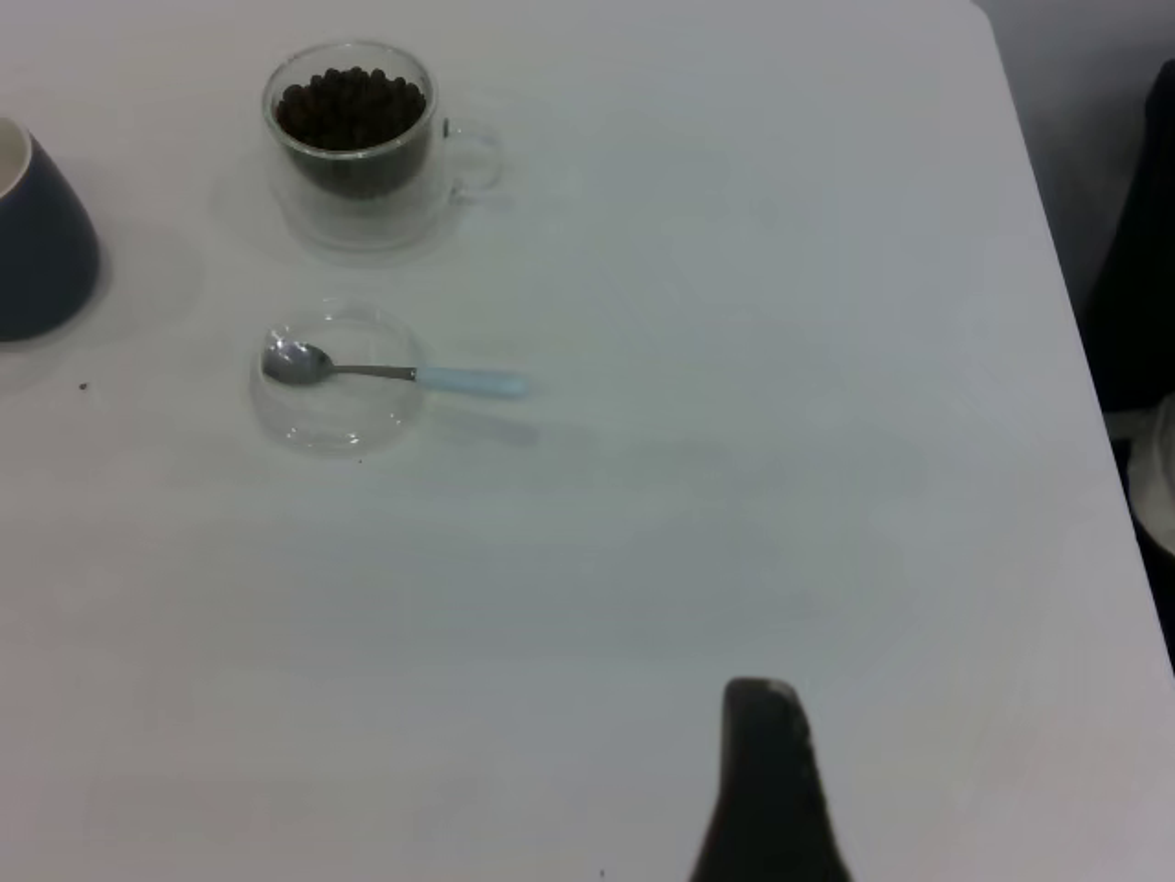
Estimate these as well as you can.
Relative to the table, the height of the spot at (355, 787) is 0.0 centimetres.
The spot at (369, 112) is 6.4 centimetres above the table.
